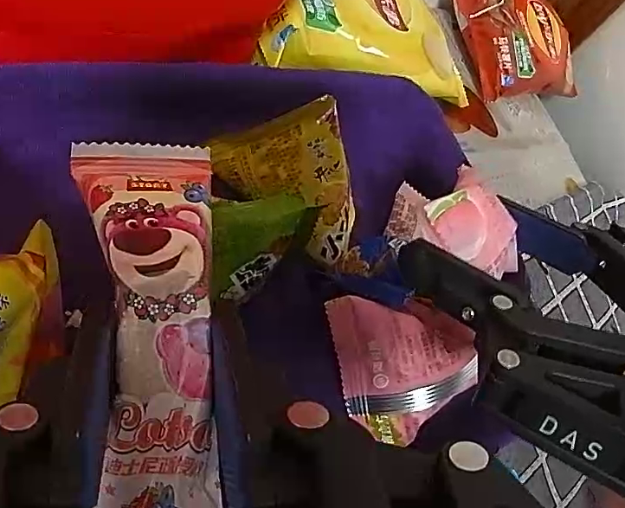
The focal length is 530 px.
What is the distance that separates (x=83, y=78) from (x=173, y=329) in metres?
0.138

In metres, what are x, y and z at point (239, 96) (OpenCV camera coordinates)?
(-0.034, -0.075, 0.245)

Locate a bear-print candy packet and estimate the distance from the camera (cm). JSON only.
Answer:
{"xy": [160, 269], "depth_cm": 11.3}

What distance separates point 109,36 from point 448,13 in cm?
38.9

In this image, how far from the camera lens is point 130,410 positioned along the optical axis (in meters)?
0.105

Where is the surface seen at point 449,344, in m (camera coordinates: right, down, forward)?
(0.056, 0.036, 0.205)

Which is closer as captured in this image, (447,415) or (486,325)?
(486,325)

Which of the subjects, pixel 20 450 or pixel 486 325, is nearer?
pixel 20 450

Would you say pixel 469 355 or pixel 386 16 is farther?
pixel 386 16

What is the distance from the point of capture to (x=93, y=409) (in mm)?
79

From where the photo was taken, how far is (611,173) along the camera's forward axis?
1.864 feet

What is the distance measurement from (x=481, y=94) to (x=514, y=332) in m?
0.336

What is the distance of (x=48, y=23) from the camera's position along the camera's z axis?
169 millimetres

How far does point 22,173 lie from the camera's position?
191 mm

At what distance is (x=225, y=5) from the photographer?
0.201 metres

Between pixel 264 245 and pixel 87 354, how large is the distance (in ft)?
0.306

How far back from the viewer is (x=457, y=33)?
0.469m

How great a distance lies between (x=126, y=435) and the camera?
103mm
